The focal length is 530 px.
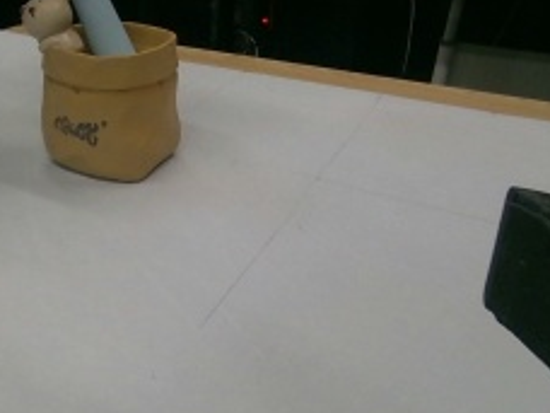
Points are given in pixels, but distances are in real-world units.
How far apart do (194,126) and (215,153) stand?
4.3 centimetres

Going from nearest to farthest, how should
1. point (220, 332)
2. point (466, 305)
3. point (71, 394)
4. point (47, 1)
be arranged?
point (71, 394) → point (220, 332) → point (466, 305) → point (47, 1)

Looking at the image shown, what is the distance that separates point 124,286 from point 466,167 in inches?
8.57

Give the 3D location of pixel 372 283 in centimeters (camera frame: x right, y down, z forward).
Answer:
(4.1, 3.4, 24.1)

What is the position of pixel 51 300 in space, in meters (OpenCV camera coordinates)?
(-0.096, 0.041, 0.215)

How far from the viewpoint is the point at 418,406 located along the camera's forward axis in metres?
0.190

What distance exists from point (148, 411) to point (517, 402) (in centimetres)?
12.5

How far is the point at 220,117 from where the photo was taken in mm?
385

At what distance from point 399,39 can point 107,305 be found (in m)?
1.614

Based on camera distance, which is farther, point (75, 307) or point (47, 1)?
point (47, 1)

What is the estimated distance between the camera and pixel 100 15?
0.279 m

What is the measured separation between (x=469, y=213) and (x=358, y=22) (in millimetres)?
1480

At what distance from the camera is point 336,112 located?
0.401 metres

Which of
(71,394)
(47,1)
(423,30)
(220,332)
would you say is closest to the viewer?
(71,394)

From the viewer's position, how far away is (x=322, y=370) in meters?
0.198

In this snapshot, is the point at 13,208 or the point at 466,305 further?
the point at 13,208

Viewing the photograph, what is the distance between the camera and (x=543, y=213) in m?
0.086

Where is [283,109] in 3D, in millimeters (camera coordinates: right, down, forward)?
(5, -73, 401)

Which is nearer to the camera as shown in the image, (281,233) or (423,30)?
(281,233)

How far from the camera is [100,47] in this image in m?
0.284

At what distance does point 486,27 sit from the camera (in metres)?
1.593

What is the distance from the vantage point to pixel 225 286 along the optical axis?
0.232 m

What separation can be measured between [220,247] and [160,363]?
75 mm
